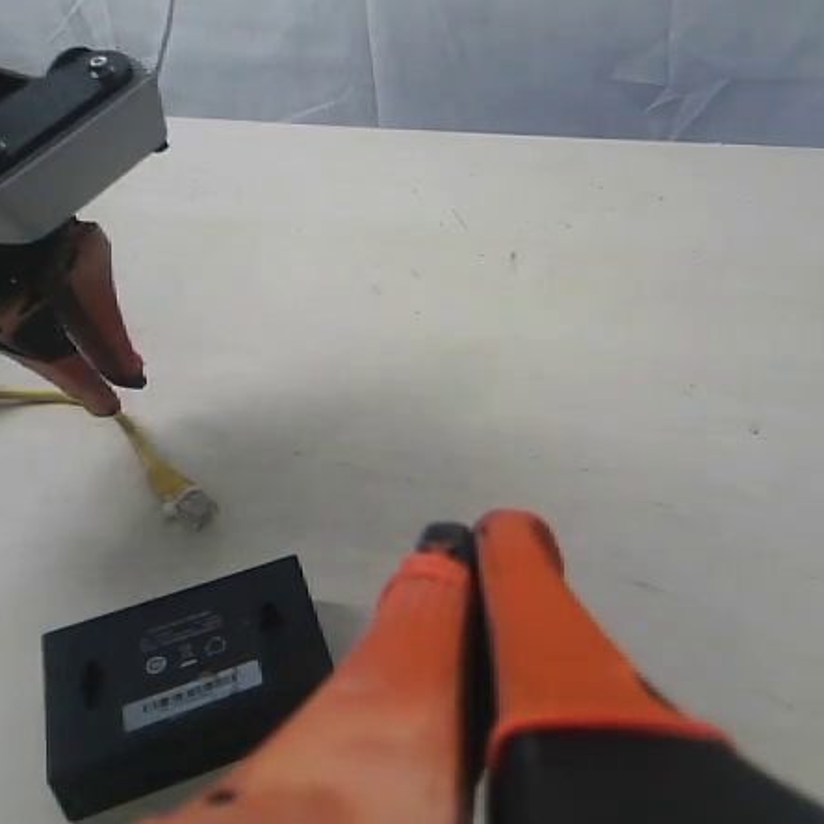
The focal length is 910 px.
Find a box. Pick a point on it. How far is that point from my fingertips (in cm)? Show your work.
Where the fingertips would meet: pixel (479, 602), depth ≈ 12.0 cm
Box: pixel (182, 683), depth ≈ 28.0 cm
Forward = object depth - fingertip depth = 28.0 - 12.0 = 16.0 cm
Right of the fingertips ≈ -8.8 cm
Down from the fingertips ≈ 6.9 cm
Total distance = √(forward² + right² + down²) = √(16.0² + (-8.8)² + 6.9²) = 19.5 cm
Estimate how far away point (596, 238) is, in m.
0.550
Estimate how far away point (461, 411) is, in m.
0.419
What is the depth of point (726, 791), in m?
0.063
